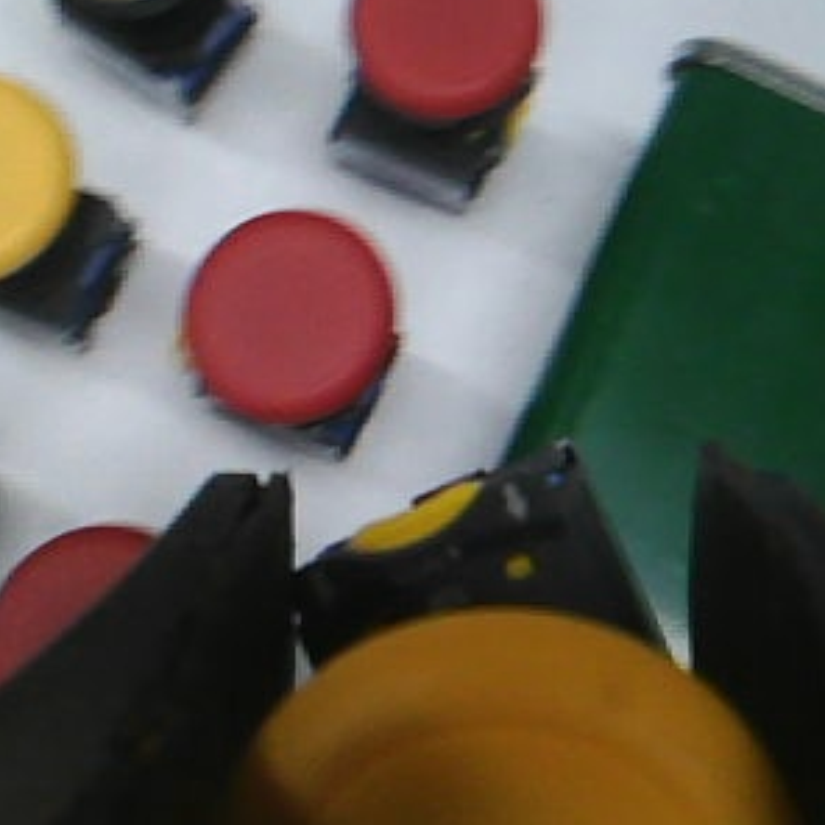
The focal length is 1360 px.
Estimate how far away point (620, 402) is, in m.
0.250
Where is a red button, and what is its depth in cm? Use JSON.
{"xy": [444, 12], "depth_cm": 25.8}
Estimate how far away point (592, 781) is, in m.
0.090
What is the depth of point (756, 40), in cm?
34.5
